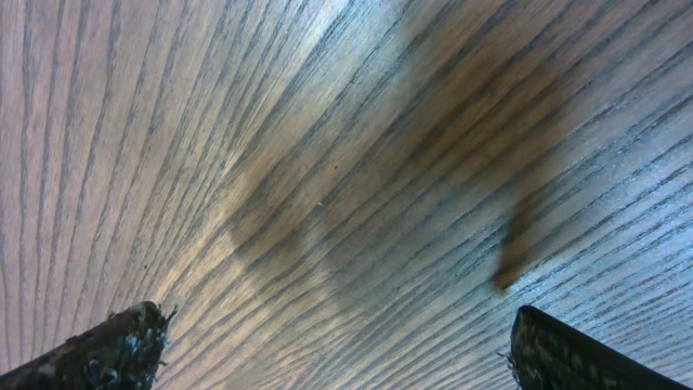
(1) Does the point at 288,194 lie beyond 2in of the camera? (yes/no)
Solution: Yes
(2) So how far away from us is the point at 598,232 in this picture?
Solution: 0.090m
